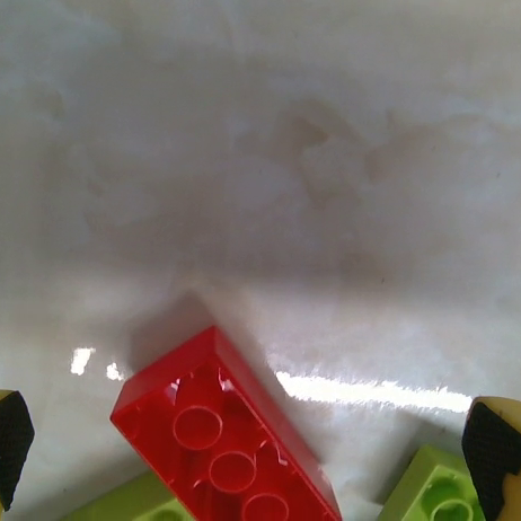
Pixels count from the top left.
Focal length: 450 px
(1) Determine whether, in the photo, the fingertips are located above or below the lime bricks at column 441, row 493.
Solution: In the photo, the fingertips are above the lime bricks at column 441, row 493.
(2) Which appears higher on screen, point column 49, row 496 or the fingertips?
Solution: In the image, the fingertips appear higher than point column 49, row 496.
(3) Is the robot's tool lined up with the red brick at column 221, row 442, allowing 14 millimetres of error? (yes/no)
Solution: No
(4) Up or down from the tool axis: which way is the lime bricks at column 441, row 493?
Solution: It's down in the gripper's frame.
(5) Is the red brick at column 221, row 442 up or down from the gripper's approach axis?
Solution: Move down.
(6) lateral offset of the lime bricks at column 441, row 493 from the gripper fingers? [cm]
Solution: Maybe 5.9 centimetres right.
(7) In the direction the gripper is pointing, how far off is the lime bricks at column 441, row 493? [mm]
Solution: The lime bricks at column 441, row 493: 18 millimetres.
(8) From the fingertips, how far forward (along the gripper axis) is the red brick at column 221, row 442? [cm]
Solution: Something like 1.4 centimetres.
